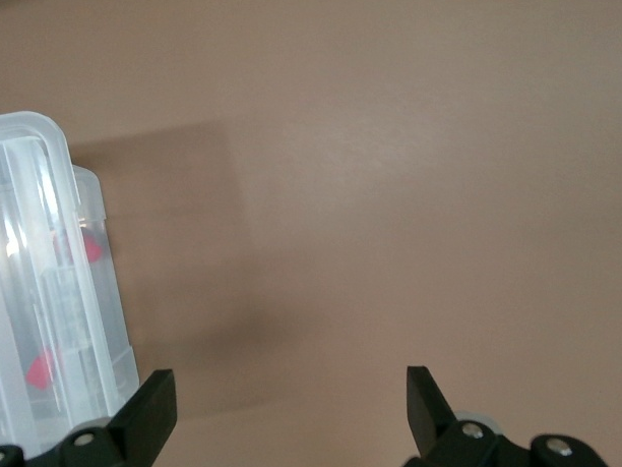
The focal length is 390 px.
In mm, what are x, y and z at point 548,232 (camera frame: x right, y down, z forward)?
(347, -2, 566)

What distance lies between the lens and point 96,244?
539 mm

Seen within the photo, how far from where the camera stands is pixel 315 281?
0.57m

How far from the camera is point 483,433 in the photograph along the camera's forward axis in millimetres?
102

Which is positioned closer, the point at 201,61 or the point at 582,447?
the point at 582,447

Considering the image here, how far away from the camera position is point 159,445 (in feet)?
0.44

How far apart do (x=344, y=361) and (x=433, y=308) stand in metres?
0.15

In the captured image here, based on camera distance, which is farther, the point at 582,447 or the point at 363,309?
the point at 363,309

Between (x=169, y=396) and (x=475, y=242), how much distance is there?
513mm

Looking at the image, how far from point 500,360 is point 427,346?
0.375 ft

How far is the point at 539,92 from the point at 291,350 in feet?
1.69

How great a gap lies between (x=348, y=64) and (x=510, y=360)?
49.5cm

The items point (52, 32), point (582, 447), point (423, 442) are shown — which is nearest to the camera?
point (582, 447)

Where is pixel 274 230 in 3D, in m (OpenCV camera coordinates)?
(-0.051, -0.004, 0.566)

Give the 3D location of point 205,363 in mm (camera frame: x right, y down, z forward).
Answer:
(-155, 192, 582)

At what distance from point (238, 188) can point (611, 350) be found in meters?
0.61

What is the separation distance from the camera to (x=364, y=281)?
57.2 cm

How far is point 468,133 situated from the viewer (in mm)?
553

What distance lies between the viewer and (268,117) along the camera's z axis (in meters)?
0.55

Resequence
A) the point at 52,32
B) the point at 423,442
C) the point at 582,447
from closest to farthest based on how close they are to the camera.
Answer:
the point at 582,447, the point at 423,442, the point at 52,32

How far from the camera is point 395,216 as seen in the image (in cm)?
56.4

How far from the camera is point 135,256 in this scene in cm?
56.8
